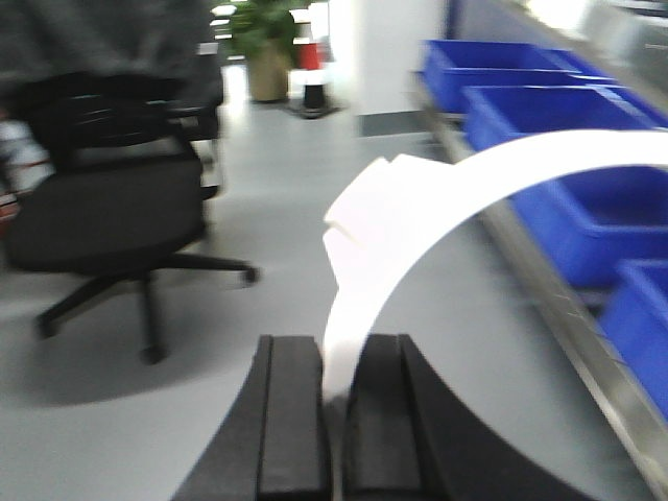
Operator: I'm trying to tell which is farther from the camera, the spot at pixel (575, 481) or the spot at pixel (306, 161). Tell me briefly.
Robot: Probably the spot at pixel (306, 161).
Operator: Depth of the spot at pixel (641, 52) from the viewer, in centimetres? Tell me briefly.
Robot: Somewhere near 90 centimeters.
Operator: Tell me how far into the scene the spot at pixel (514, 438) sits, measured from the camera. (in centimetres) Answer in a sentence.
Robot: The depth is 121 centimeters.
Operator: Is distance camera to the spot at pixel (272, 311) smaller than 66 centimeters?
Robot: no
